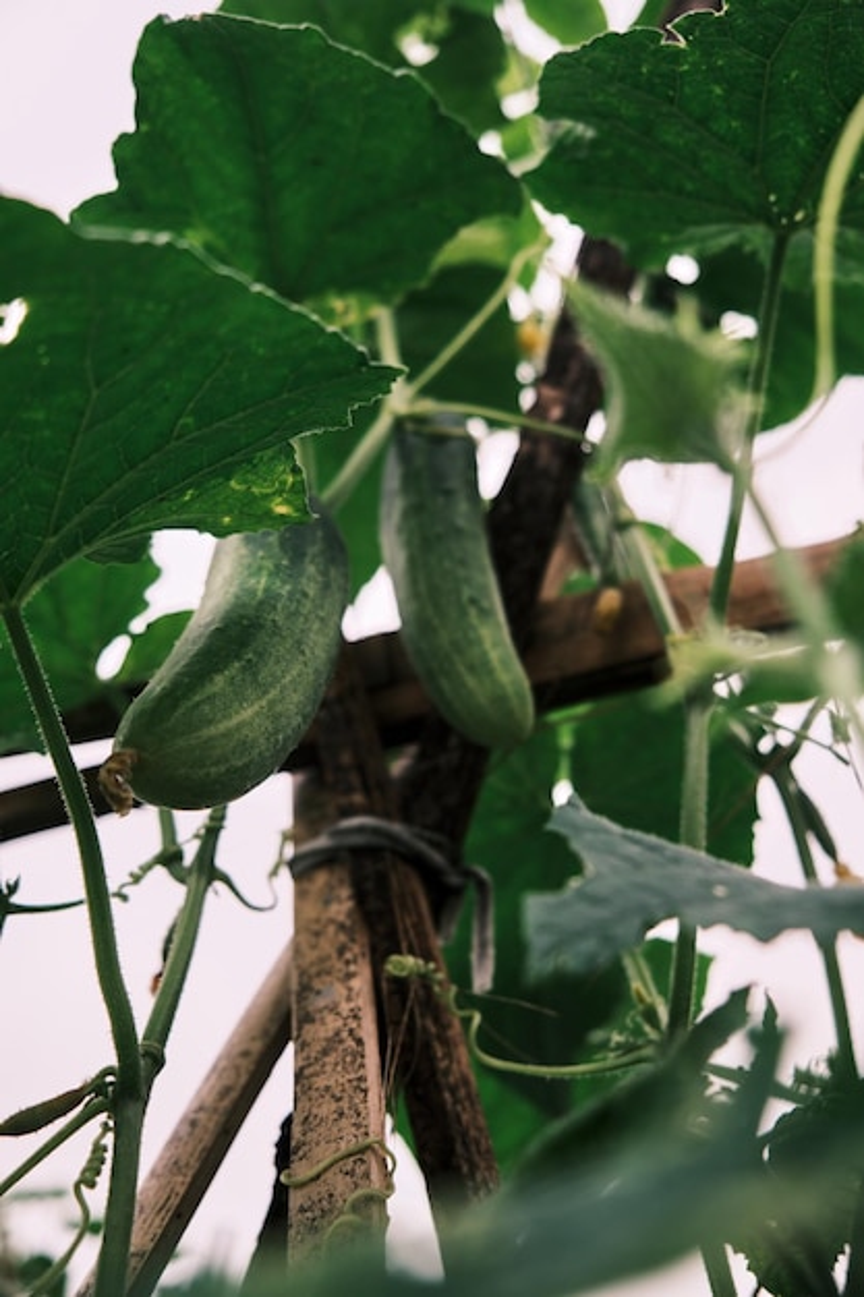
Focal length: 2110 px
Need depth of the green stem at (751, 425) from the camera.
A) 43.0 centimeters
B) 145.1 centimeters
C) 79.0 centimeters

C)

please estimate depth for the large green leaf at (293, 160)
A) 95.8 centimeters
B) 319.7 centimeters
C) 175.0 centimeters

A)

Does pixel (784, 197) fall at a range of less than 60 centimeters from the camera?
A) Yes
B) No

B)

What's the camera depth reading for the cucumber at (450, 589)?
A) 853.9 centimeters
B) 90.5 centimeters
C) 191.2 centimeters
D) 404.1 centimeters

B)

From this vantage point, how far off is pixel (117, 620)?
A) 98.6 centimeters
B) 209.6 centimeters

A)

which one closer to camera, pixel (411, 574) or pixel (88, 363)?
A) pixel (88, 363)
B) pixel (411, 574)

A)

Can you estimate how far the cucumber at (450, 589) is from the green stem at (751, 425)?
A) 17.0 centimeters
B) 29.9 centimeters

A)

